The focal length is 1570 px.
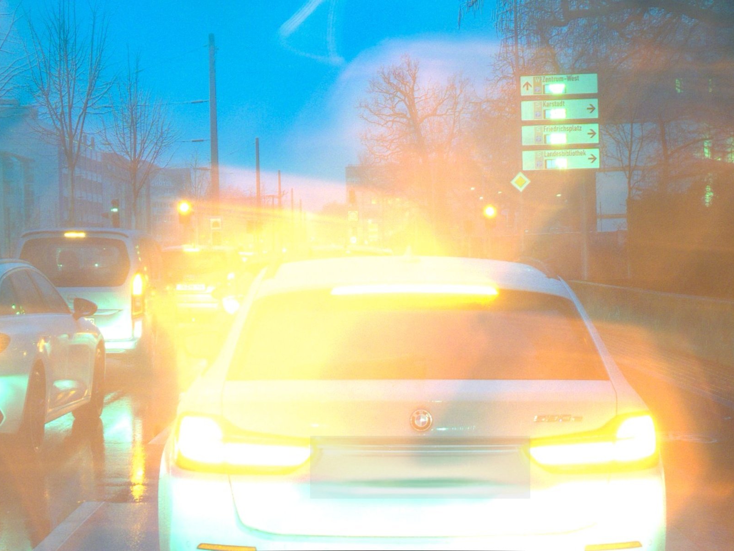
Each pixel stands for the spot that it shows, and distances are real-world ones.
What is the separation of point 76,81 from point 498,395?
30334 mm

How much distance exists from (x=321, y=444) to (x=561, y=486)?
2.55 feet

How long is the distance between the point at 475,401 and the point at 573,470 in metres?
0.38

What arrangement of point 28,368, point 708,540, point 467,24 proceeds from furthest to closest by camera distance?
point 467,24 → point 28,368 → point 708,540

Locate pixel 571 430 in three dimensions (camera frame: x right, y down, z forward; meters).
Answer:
(0.65, 0.49, 4.99)

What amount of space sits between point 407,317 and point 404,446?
16.0 inches

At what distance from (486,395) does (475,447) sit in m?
0.17

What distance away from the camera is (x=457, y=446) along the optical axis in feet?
16.3

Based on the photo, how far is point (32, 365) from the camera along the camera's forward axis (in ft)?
35.9

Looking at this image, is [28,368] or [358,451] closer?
[358,451]

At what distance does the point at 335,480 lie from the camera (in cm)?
501

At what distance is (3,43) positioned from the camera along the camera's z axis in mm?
24330

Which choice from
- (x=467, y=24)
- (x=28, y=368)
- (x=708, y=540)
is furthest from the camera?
(x=467, y=24)

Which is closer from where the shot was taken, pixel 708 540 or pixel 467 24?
pixel 708 540

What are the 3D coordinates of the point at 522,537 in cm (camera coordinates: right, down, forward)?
(49, 83, 500)

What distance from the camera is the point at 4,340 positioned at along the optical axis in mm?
10588

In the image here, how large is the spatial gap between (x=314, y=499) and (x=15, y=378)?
6.13 metres

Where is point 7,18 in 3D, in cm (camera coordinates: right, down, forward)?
(-557, -394, 2435)

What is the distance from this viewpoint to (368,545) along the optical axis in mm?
4976

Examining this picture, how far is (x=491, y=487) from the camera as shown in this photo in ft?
16.3

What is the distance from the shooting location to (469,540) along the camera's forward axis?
4.95 metres

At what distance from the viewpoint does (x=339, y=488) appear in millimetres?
4961
